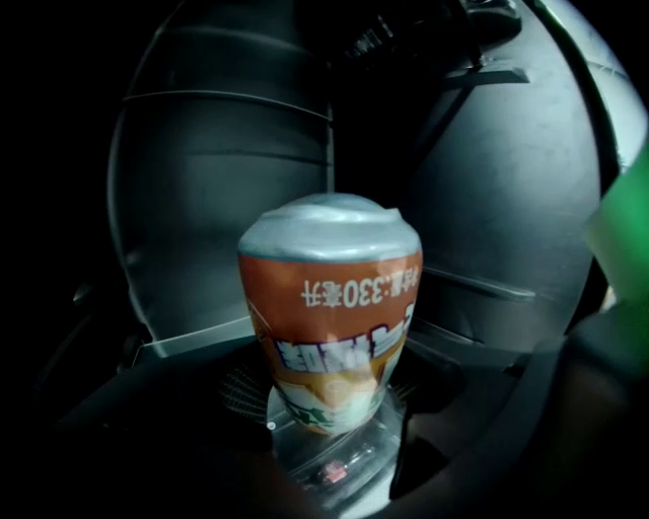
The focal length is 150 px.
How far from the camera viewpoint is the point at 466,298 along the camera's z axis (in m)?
0.124

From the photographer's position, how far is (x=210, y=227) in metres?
0.148

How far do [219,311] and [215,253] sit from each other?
77mm

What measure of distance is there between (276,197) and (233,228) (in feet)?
0.222

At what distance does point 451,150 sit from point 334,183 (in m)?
0.166

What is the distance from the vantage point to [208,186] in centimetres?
13.6

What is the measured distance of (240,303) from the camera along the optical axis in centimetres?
18.8

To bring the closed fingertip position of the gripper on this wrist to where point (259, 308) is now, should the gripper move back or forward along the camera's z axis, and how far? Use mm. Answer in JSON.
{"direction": "back", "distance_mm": 56}

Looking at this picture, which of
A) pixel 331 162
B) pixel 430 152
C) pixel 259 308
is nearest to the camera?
pixel 259 308

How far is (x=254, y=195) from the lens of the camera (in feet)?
0.559

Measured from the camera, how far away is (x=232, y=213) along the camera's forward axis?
0.160 m

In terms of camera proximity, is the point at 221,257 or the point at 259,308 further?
the point at 221,257

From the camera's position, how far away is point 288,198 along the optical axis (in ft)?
0.652

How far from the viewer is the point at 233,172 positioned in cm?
14.9

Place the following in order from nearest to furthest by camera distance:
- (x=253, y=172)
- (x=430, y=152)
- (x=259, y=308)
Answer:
1. (x=259, y=308)
2. (x=430, y=152)
3. (x=253, y=172)

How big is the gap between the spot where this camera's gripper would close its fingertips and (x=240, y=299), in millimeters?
146

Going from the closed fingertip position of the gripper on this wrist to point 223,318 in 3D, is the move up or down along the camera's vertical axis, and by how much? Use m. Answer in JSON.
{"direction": "down", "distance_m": 0.027}

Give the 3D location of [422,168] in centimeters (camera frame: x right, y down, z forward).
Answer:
(10.4, -9.8, 13.6)

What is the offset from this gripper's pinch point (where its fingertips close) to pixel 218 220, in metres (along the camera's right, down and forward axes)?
(-0.132, -0.097, 0.042)

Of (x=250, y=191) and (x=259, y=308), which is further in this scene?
(x=250, y=191)

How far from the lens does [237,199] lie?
16.0 cm

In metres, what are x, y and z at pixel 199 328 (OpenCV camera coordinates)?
(-0.165, 0.091, 0.155)

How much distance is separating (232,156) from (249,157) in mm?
21

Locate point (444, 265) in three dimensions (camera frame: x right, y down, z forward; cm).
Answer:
(12.7, 0.7, 14.1)

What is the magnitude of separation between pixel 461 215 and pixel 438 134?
0.088 metres

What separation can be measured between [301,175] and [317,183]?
29 millimetres

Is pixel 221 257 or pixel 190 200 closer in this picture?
pixel 190 200
